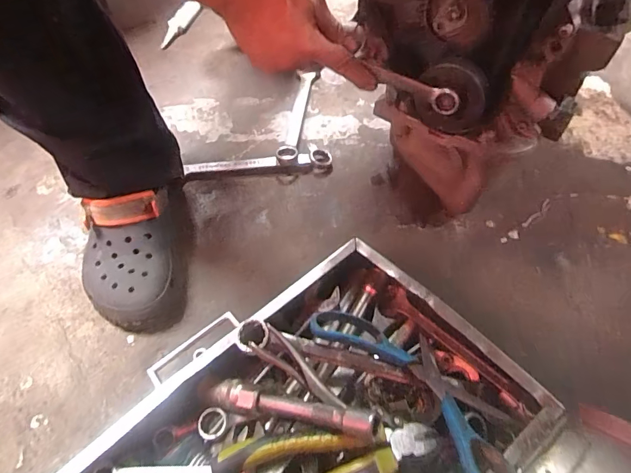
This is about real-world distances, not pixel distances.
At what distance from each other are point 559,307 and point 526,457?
0.837 feet

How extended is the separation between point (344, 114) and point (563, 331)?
46.8cm

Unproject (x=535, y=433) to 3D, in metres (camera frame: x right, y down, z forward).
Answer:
(0.177, 0.158, 0.338)

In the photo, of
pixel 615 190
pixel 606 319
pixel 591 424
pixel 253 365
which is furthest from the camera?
pixel 615 190

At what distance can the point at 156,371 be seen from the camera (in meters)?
0.426

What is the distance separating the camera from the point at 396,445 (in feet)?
1.093

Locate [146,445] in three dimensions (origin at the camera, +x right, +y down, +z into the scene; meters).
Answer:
(-0.156, 0.193, 0.390)

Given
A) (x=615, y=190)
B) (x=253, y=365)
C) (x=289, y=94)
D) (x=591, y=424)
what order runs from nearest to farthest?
1. (x=591, y=424)
2. (x=253, y=365)
3. (x=615, y=190)
4. (x=289, y=94)

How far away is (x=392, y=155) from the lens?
2.192 ft

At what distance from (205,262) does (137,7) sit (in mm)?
672

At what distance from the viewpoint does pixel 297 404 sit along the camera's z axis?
35.1 centimetres

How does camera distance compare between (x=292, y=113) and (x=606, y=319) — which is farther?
(x=292, y=113)

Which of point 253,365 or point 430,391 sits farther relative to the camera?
point 253,365

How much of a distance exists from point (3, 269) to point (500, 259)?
0.663 m

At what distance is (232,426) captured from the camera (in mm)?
386

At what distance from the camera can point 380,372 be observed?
0.381 metres

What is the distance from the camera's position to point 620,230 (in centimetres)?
58.5

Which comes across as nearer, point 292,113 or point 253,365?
point 253,365

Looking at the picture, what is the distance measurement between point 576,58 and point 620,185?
317 mm

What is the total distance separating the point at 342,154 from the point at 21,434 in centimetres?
54.1

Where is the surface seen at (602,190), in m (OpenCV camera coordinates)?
(0.433, -0.070, 0.636)

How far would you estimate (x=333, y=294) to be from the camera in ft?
1.417

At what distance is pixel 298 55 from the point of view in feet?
1.276
